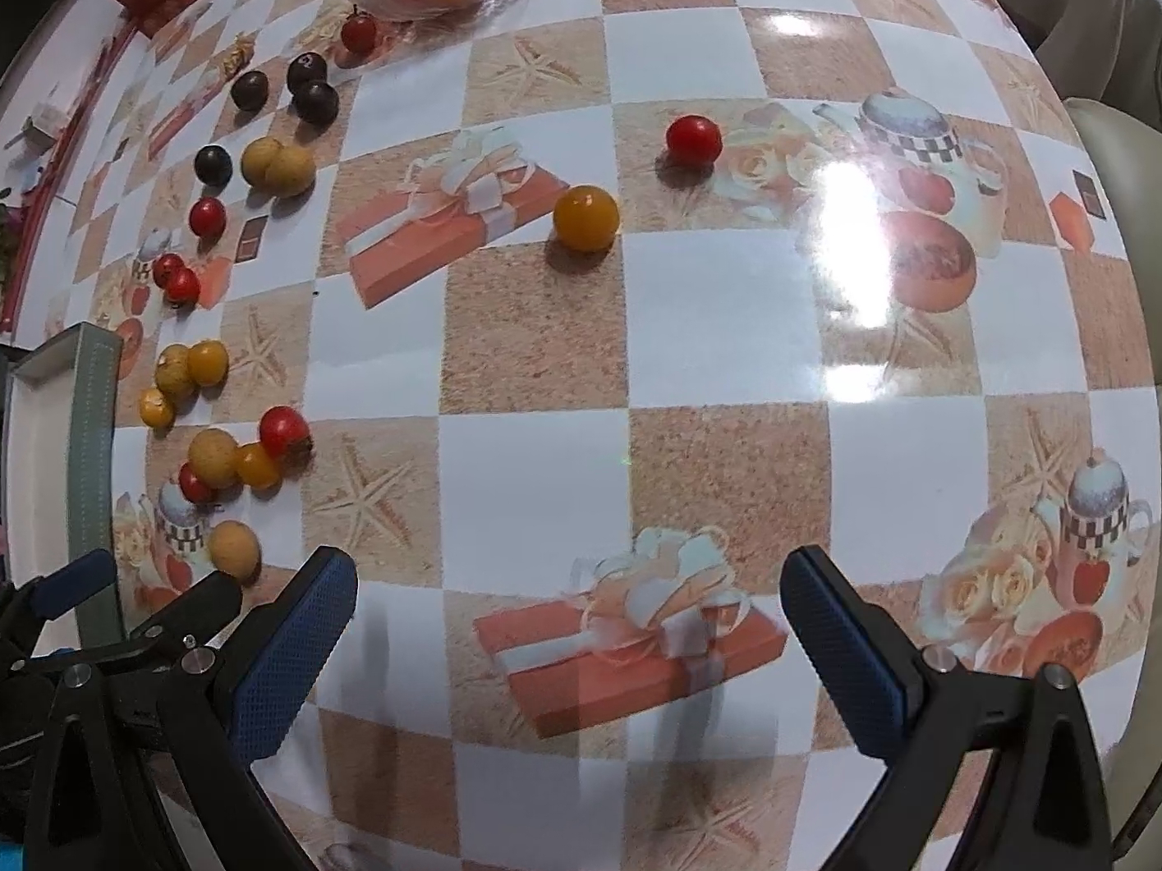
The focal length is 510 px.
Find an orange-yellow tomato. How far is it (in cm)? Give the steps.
Pixel: (585, 216)
Opposite edges: (553, 219), (619, 219)
Size in the image = 619 - 553 = 66 px
Physical size ~ 2.2 cm
Distance from the camera = focal length * physical size / size in the image = 510 * 2.2 / 66 = 17.0 cm
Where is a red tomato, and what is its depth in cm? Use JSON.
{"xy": [691, 138], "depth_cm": 15.7}
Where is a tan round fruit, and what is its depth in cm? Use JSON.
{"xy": [234, 545], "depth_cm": 17.7}
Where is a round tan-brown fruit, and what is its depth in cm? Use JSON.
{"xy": [175, 382], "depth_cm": 19.2}
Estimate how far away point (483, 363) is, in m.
0.18
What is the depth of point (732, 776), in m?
0.14
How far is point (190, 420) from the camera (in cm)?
20.9
